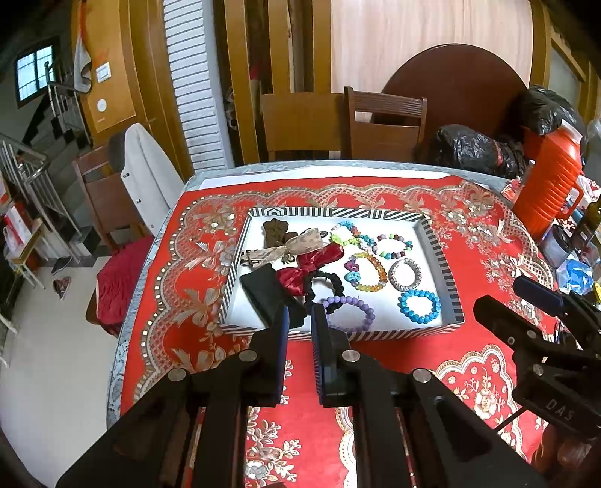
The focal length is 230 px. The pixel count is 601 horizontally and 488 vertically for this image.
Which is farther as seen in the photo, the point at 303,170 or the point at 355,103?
the point at 355,103

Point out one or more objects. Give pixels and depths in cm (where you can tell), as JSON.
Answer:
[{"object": "black scrunchie", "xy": [324, 285], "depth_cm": 34.2}, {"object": "black pouch", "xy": [262, 293], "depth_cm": 29.7}, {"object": "shallow striped tray", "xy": [443, 264], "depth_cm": 32.3}, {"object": "purple bead bracelet", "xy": [351, 311]}, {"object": "red bow", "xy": [311, 268], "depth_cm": 33.6}]

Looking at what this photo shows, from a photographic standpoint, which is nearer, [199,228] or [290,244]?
[290,244]

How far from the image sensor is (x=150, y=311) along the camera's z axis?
30.8 centimetres

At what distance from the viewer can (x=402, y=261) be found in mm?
359

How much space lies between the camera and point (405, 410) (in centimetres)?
6.0

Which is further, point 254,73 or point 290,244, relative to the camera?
point 254,73

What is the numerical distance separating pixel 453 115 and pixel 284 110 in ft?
2.85

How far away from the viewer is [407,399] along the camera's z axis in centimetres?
6.2

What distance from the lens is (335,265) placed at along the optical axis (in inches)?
14.35

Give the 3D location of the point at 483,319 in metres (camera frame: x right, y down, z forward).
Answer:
(0.115, 0.042, 0.107)

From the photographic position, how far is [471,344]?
0.844 ft

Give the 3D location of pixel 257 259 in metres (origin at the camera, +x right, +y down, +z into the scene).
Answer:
(-0.064, 0.011, 0.336)

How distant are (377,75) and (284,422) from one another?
51.01 inches

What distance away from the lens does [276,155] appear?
3.355ft

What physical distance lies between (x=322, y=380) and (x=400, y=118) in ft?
3.80

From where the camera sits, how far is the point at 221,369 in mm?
70

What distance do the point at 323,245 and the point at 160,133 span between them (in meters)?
0.99
